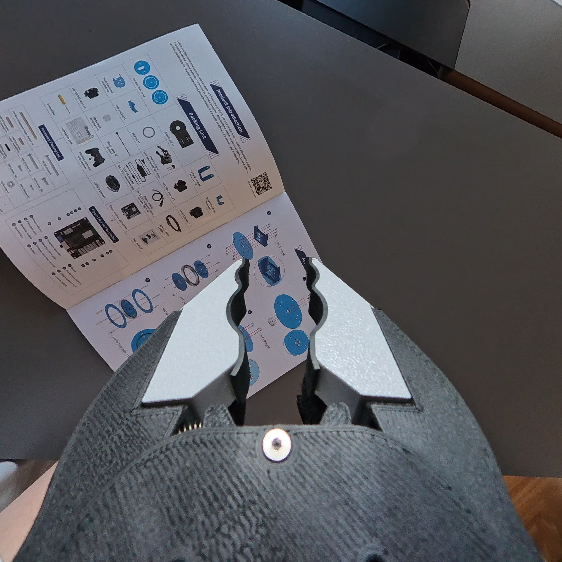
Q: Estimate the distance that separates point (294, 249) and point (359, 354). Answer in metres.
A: approx. 0.242 m
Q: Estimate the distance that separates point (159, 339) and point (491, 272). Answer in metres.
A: approx. 0.482 m
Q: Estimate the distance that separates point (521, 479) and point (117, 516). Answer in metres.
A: approx. 2.479 m
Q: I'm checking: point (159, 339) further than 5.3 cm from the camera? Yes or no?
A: yes
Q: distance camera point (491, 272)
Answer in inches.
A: approx. 14.8 in
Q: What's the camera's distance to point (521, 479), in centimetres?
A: approx. 151.1 cm
